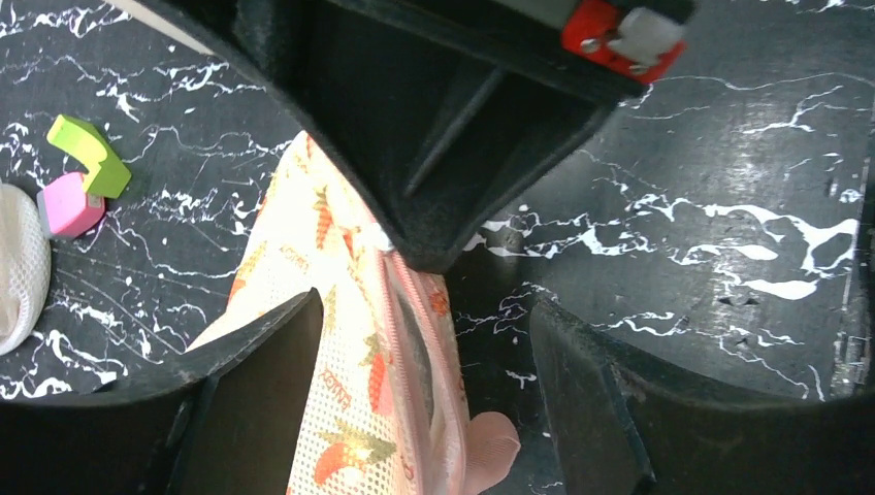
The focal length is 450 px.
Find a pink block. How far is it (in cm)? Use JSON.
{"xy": [71, 208], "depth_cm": 35.2}
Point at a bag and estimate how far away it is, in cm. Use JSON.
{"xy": [411, 406], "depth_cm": 12.5}
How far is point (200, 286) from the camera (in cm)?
32.3
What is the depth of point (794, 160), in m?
0.201
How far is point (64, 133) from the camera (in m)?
0.360
